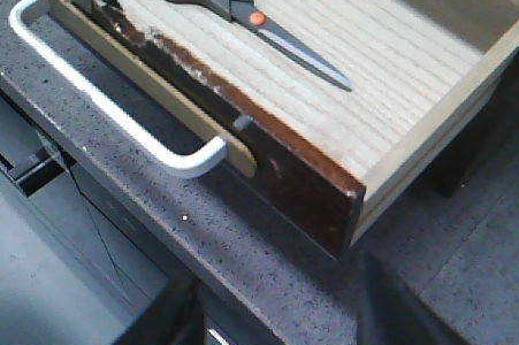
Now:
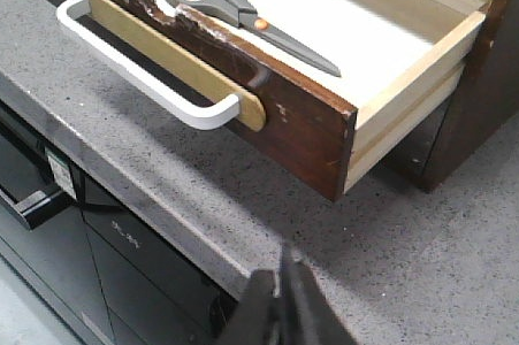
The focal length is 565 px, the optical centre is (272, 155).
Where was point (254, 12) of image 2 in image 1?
[250, 0]
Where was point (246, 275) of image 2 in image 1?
[244, 303]
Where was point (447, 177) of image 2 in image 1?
[470, 177]
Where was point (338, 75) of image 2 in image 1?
[348, 89]
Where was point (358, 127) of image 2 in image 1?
[366, 200]
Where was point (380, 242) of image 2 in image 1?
[391, 260]
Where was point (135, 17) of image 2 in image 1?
[100, 29]
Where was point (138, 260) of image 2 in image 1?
[137, 238]
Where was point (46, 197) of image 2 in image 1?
[40, 161]
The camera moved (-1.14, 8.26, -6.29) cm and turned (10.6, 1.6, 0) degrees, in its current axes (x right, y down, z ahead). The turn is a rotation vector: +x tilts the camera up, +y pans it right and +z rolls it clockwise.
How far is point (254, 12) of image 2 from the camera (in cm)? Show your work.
Same point in image 1: (250, 0)
Lens distortion: small
Without the rotation = (250, 0) rotated by (-10.6, -1.6, 0) degrees = (235, 108)
Parallax in y = 108 − 12 = 96 px
Pixels from centre = 108 − 155 = -47 px
Depth = (focal length × move down − pixels from centre × move ahead) / parallax = (565 × 8.26 − (-47) × (-6.29)) / 96 = (4666.9 − 295.63) / 96 = 4371.27 / 96 = 45.5 cm
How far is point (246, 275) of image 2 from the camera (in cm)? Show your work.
Same point in image 1: (244, 303)
Lens distortion: small
Without the rotation = (244, 303) rotated by (-10.6, -1.6, 0) degrees = (226, 422)
Parallax in y = 422 − 275 = 147 px
Pixels from centre = 422 − 155 = 267 px
Depth = (focal length × move down − pixels from centre × move ahead) / parallax = (565 × 8.26 − 267 × (-6.29)) / 147 = (4666.9 − (-1679.43)) / 147 = 6346.33 / 147 = 43.2 cm
